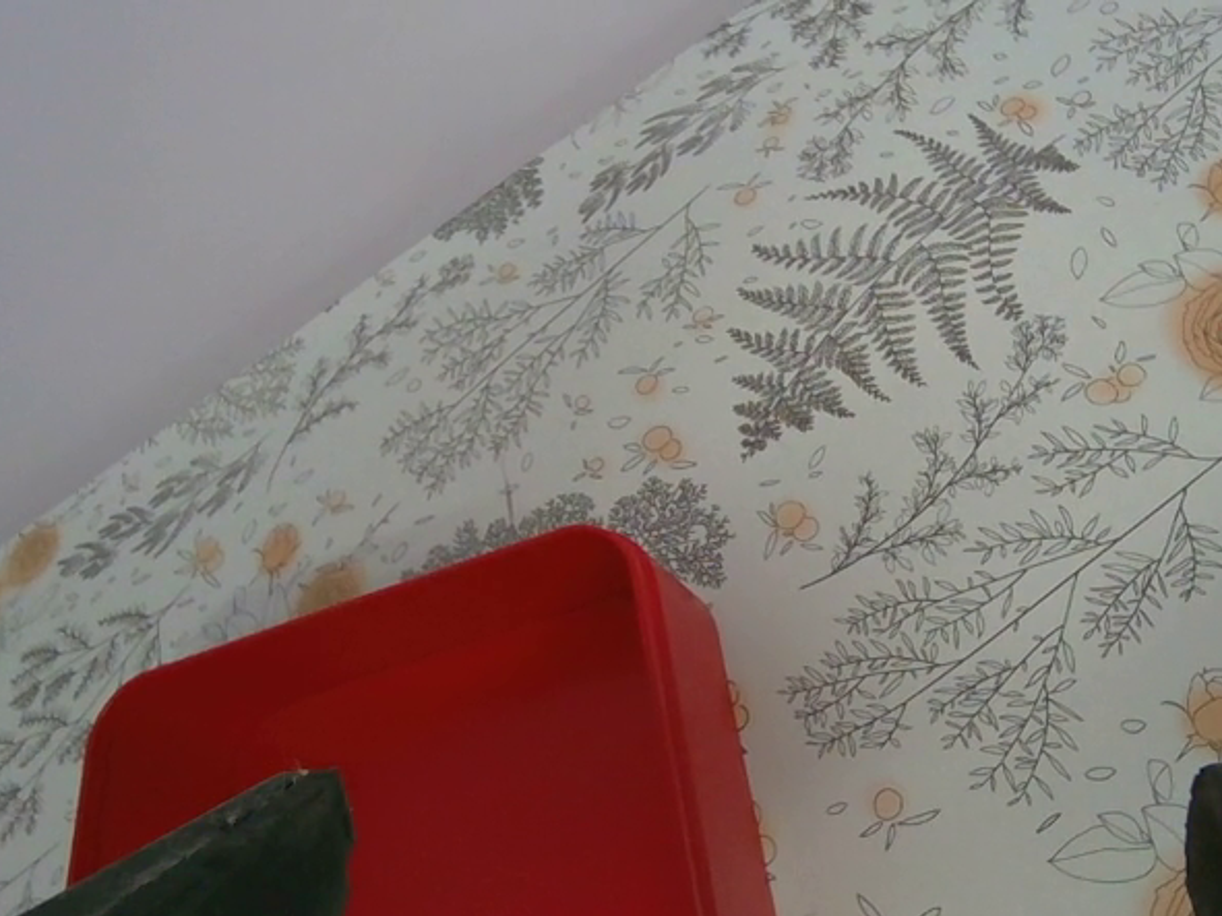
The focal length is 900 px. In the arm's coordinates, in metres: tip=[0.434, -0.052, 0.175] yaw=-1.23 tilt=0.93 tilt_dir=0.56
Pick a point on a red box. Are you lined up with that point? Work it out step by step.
Red box: pixel (507, 693)
Where the gripper would land, going straight down: (944, 887)
Gap right in the picture: about -0.135 m
Gap up in the picture: about 0.061 m
Picture right, in the arm's axes = (cos(yaw), sin(yaw)) = (cos(-1.23), sin(-1.23)) = (0.334, -0.942)
Picture up, in the arm's axes = (-sin(yaw), cos(yaw)) = (0.942, 0.334)
Move = gap right * picture right + gap up * picture up = -0.135 * (0.334, -0.942) + 0.061 * (0.942, 0.334) = (0.012, 0.148) m
New position = tip + move = (0.434, -0.052) + (0.012, 0.148) = (0.446, 0.096) m
Distance to move = sqrt(0.012^2 + 0.148^2) = 0.148 m
Lined up (within 0.02 m)? 0.148 >= 0.02, so no
